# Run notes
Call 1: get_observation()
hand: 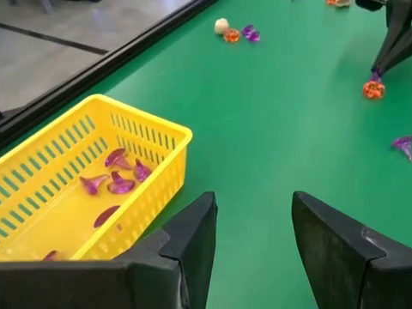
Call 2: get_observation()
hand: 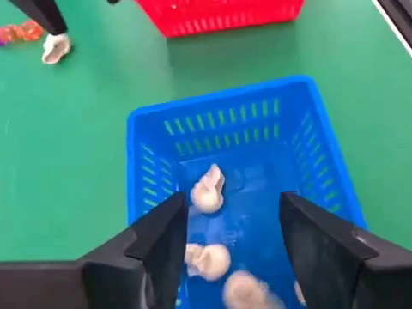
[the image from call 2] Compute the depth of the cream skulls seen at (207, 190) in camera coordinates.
About 17.9 cm.
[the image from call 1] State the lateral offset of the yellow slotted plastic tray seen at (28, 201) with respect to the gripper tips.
About 16.9 cm to the left, I think.
